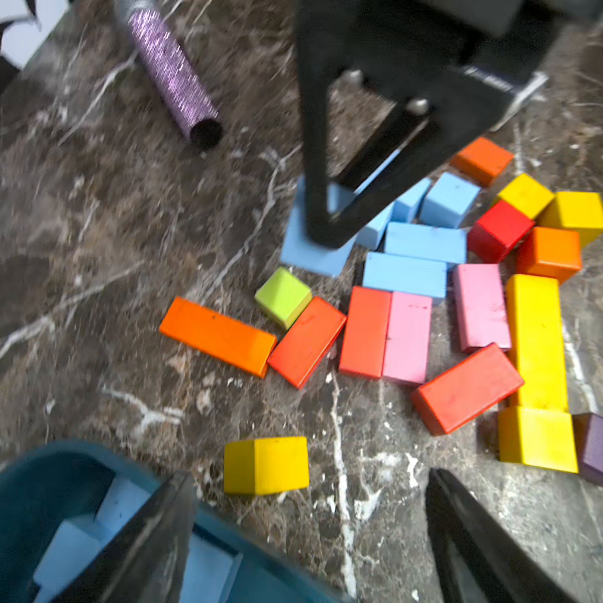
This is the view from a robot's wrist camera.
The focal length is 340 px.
**To close the sideways distance to the blue block seen at (391, 273), should the arm shift left or right as seen by the wrist camera?**
Right

**Looking from the camera, should the label 'the blue block seen at (391, 273) is on the left of the yellow block seen at (264, 466)' be rejected?**
Yes

**If a level laser beam moves downward across the image from its top, which of the yellow block seen at (264, 466) or the blue block seen at (391, 273) does it cross first?**
The blue block

